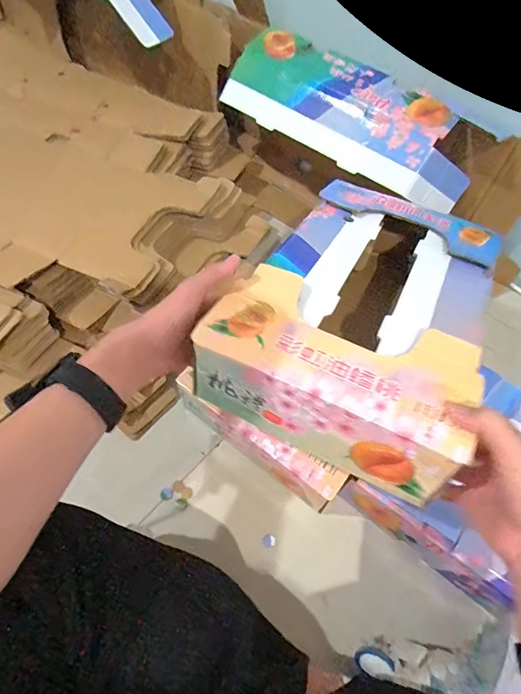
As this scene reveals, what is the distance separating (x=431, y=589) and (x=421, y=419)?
354 millimetres

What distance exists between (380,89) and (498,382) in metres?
0.50

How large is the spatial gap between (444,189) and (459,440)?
20.42 inches

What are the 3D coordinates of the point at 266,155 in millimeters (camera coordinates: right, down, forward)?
(13, -437, 945)

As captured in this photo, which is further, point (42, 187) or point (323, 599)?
point (42, 187)

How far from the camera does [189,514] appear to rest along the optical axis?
1.781ft

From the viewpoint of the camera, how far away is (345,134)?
69.5cm

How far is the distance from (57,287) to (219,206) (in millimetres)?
296

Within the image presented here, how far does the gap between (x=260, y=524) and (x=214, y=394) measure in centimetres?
23.0

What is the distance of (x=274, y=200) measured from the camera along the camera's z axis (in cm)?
89.4

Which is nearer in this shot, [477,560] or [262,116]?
[477,560]

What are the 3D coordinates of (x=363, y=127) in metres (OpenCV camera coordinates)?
(0.169, -0.359, 0.679)

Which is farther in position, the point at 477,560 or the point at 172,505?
the point at 172,505

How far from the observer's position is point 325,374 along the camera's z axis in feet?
1.17

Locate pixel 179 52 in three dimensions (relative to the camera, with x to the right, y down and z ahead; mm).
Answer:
(-184, -669, 942)

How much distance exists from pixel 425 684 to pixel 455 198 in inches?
26.57

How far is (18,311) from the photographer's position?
551 mm

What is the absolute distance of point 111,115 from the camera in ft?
2.68

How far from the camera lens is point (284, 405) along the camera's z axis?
0.37 metres

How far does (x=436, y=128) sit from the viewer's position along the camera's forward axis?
637 millimetres

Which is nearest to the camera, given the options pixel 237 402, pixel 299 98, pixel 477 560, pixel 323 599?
pixel 237 402

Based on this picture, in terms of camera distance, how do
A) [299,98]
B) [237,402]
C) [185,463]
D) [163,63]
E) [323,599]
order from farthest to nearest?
[163,63]
[299,98]
[185,463]
[323,599]
[237,402]

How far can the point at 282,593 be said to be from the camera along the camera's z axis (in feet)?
1.63
